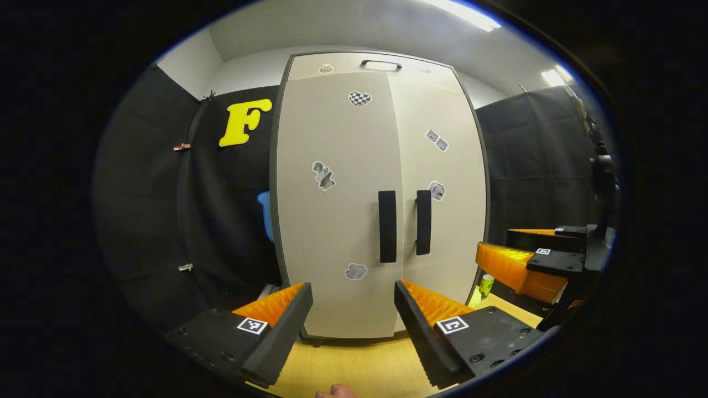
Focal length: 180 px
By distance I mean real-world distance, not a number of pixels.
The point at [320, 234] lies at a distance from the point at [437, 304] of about 26.9 cm.
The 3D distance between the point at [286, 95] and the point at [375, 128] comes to 23.8 cm.
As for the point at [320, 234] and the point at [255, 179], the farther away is the point at [255, 179].
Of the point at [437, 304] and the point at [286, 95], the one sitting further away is the point at [286, 95].
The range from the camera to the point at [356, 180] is 32.5 cm.
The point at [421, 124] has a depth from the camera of 33.4 cm.
